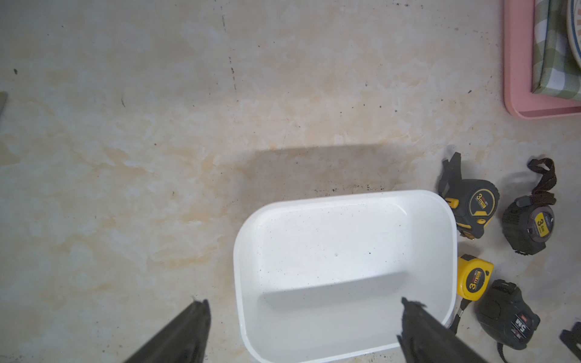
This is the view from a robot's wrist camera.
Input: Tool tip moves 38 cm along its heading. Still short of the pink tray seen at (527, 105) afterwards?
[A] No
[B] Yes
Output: A
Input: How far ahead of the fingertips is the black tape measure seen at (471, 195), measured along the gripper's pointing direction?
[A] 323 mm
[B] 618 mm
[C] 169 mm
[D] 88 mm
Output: C
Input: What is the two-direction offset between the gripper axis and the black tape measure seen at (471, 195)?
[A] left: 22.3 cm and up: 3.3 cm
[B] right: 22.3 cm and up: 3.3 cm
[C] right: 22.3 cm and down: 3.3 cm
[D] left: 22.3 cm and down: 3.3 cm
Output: C
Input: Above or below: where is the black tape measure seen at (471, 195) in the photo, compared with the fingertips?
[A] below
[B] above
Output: B
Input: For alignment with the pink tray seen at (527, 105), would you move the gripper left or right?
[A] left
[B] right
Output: B
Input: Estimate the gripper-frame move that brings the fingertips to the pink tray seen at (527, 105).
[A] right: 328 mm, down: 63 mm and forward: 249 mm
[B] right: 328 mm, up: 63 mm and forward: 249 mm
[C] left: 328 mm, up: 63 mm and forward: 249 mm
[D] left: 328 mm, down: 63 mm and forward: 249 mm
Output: B
